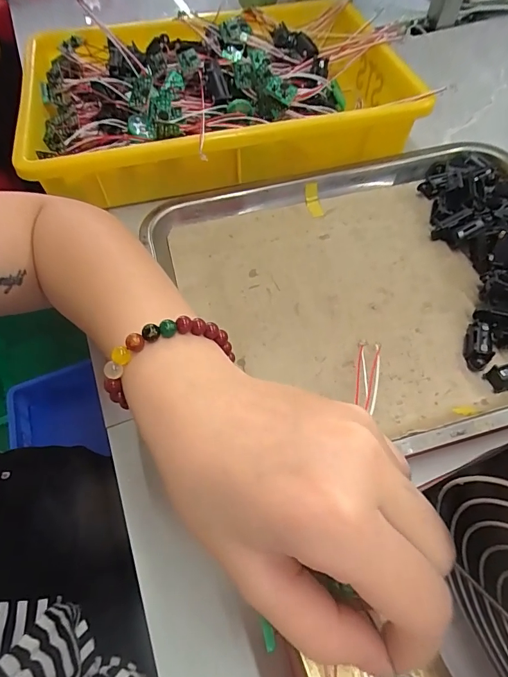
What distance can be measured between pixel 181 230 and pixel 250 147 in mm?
93

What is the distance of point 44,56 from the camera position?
43.8 cm

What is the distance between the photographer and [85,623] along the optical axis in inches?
13.09

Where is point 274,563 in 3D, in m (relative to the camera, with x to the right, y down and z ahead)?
(0.007, 0.075, 0.138)

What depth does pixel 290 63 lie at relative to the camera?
0.410 meters

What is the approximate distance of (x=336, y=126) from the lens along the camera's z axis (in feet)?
1.178

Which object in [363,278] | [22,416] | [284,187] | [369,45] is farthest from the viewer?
[22,416]

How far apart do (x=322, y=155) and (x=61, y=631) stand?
0.433m

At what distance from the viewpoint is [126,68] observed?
1.318ft

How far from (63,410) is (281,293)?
0.609 m

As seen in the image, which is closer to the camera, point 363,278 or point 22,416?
point 363,278

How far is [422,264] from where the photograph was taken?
339 mm

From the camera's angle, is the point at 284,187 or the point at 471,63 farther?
the point at 471,63

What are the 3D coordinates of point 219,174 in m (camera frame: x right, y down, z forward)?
(-0.031, -0.150, 0.372)

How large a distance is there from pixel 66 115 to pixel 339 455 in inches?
16.42

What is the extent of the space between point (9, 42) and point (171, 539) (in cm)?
93.8

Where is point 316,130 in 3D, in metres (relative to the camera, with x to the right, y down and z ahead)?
(0.055, -0.182, 0.359)

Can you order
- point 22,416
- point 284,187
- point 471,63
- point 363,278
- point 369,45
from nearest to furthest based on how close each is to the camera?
point 363,278
point 284,187
point 369,45
point 471,63
point 22,416

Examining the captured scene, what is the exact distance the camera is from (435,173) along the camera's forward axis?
384mm

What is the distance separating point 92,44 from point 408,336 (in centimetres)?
43.9

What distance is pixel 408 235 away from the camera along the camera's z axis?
356 mm

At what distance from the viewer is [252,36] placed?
1.348 ft

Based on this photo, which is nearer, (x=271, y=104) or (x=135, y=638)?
(x=135, y=638)
